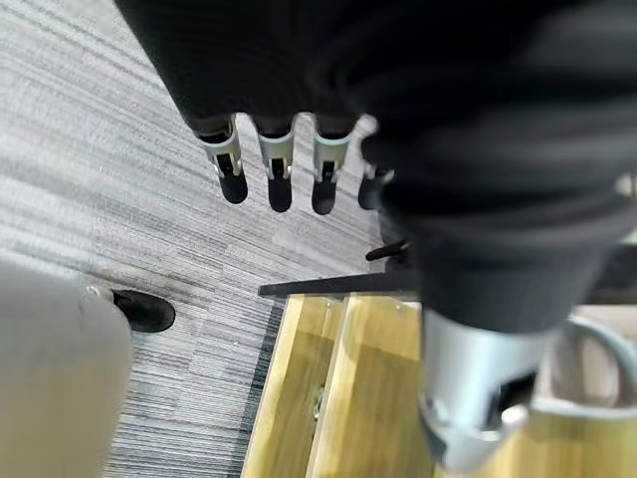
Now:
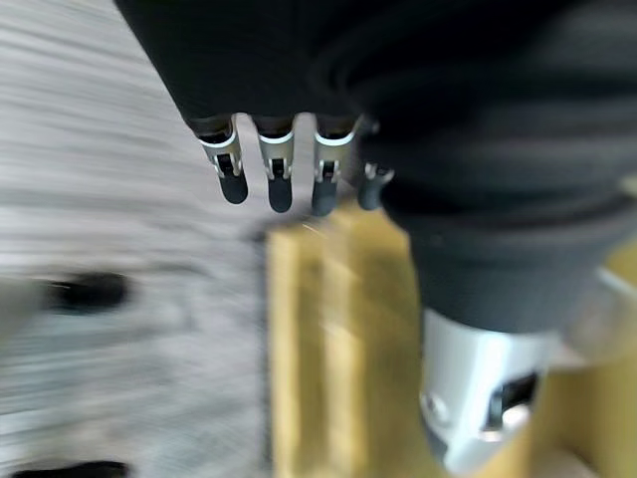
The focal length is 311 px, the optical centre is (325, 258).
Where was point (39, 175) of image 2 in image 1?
[111, 183]
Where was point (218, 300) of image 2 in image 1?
[219, 343]
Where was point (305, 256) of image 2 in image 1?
[317, 328]
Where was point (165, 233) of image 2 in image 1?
[197, 264]
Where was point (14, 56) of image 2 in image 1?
[133, 84]
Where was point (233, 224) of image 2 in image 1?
[261, 273]
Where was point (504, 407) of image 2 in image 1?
on the gripper
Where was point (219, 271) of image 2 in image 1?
[231, 314]
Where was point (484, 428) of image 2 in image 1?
on the gripper
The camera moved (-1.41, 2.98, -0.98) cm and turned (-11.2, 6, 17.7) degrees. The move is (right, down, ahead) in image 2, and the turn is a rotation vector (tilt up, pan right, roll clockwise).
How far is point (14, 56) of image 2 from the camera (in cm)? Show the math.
Match in image 1: (133, 84)
Lens distortion: too large to triangulate
Estimated depth ≈ 48.6 cm
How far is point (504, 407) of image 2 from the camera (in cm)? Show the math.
Match in image 1: it moves with the camera, so can't triangulate
Estimated depth ≈ 8.9 cm
